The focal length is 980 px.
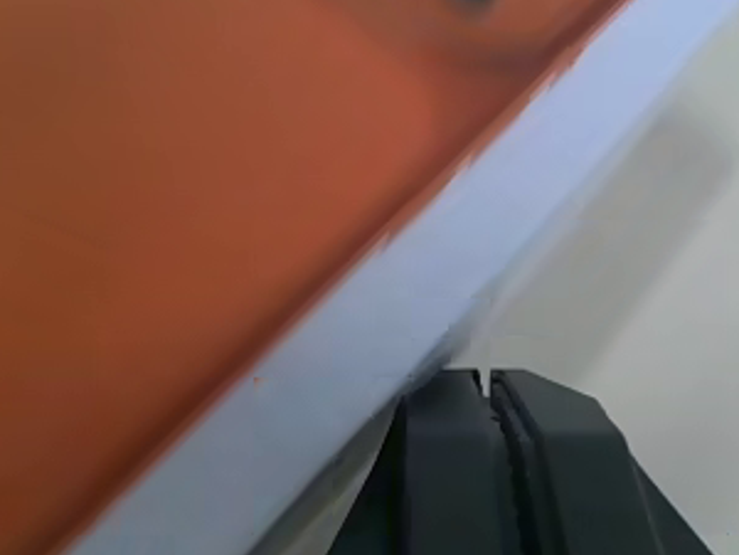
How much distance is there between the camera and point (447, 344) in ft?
0.284

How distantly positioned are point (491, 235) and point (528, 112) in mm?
16

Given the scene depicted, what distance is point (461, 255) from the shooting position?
0.089 metres

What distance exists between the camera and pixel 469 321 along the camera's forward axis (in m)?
0.088

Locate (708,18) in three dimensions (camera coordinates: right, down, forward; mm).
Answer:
(40, -31, 116)

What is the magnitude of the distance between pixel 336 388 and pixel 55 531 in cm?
2.5

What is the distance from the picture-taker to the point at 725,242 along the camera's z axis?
0.537 ft

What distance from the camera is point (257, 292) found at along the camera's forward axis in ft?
0.303

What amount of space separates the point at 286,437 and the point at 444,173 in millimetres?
35

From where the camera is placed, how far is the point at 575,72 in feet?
0.343

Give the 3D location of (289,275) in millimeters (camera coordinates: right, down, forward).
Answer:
(-8, 0, 94)

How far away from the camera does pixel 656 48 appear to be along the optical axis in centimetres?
11.0

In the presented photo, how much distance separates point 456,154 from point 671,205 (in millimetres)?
73

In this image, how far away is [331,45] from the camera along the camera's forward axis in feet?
0.359

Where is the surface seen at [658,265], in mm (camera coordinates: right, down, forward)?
(47, -2, 156)

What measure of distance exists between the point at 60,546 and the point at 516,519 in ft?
0.117

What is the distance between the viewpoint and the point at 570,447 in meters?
0.071
